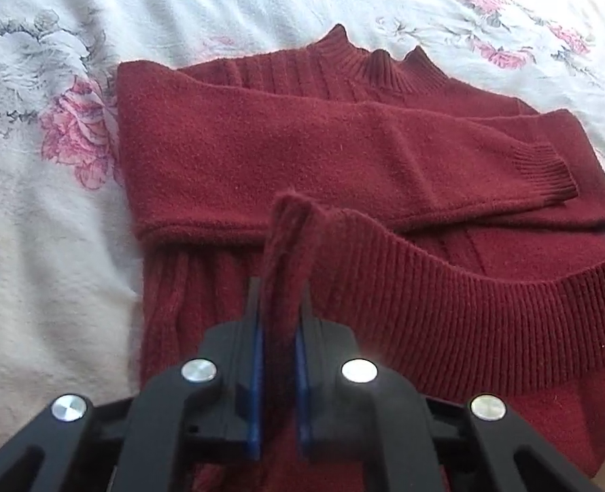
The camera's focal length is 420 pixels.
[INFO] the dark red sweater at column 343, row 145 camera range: 31 centimetres
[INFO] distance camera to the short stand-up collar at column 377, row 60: 40 centimetres
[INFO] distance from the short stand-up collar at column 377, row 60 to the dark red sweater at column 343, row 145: 16 centimetres
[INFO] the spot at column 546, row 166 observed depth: 36 centimetres
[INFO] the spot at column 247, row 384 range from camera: 8 centimetres
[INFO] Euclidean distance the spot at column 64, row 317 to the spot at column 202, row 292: 8 centimetres
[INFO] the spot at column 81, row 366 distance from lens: 18 centimetres
